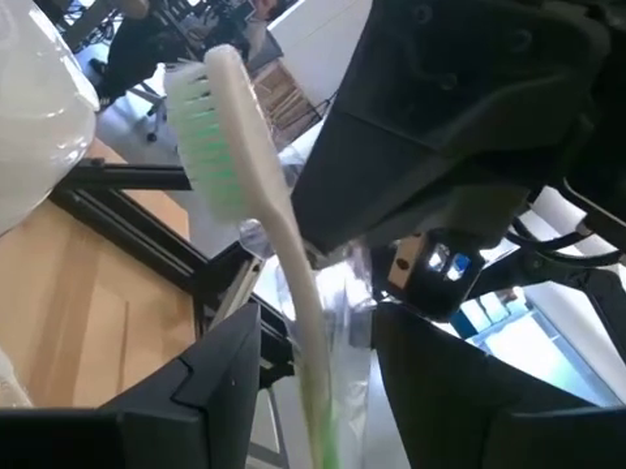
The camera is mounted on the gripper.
Q: Need to align with the toothbrush: what's my horizontal and vertical correction?
a) left: 2 cm / up: 5 cm b) right: 2 cm / down: 5 cm c) left: 2 cm / down: 5 cm d) right: 2 cm / up: 5 cm
A: a
